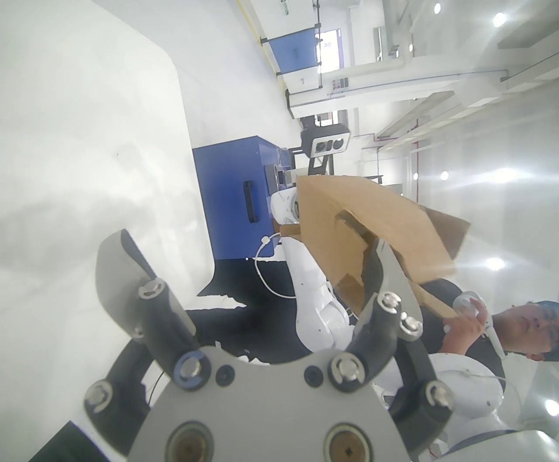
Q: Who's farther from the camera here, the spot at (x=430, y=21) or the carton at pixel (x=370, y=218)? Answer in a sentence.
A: Between the spot at (x=430, y=21) and the carton at pixel (x=370, y=218), the more distant from the lens is the spot at (x=430, y=21).
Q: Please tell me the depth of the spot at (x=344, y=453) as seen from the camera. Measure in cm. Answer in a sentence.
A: The distance from the camera to the spot at (x=344, y=453) is 4.5 cm.
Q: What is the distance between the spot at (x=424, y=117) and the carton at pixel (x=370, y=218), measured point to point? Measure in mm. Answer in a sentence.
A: The real-world distance between the spot at (x=424, y=117) and the carton at pixel (x=370, y=218) is approximately 7663 mm.
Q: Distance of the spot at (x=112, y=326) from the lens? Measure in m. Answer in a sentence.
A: The spot at (x=112, y=326) appears at a camera distance of 0.318 m.
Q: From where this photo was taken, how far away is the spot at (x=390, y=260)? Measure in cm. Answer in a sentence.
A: The spot at (x=390, y=260) lies at roughly 10.7 cm from the camera.
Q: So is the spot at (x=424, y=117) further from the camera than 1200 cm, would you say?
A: No
